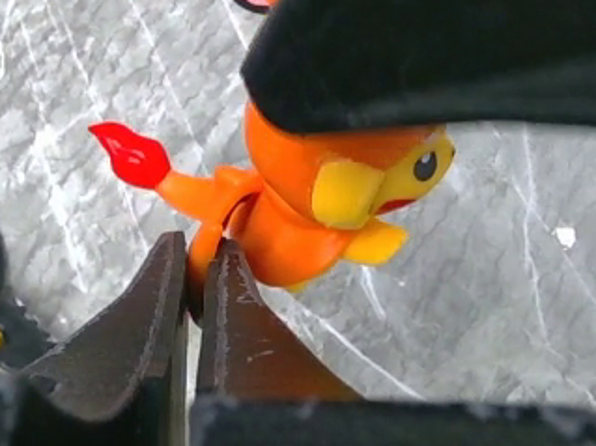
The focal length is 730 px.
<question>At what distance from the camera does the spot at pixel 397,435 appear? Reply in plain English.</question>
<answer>The camera is 1.3 in from the spot at pixel 397,435.</answer>
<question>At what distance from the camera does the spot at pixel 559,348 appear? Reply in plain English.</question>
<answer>The camera is 11.4 in from the spot at pixel 559,348.</answer>
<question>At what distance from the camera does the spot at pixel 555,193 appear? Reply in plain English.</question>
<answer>The camera is 12.2 in from the spot at pixel 555,193.</answer>
